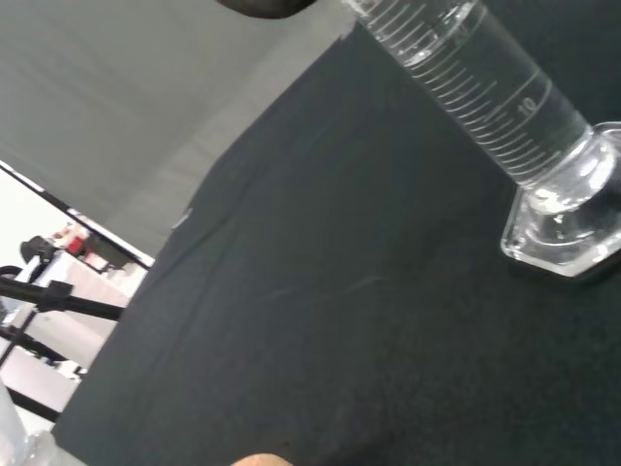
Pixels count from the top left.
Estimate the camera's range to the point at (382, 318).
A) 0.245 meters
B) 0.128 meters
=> A
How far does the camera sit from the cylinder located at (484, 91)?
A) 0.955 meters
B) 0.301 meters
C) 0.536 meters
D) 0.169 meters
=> D
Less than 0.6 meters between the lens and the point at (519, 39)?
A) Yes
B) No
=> A
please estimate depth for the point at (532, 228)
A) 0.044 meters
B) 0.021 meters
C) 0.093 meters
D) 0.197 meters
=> D
